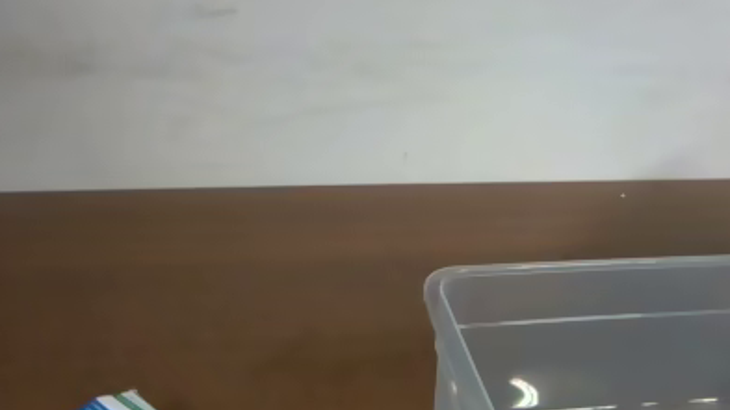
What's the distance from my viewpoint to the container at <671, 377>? Approximately 33.4 cm.
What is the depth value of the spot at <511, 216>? Around 58.4 cm.
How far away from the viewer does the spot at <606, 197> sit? 63.9 cm, roughly.
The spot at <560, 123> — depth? That's 64.0 cm.
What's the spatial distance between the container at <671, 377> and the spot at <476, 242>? Somewhere around 22.2 cm.
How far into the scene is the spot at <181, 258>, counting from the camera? It's about 48.3 cm away.
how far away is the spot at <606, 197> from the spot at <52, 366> I'd say 53.6 cm.
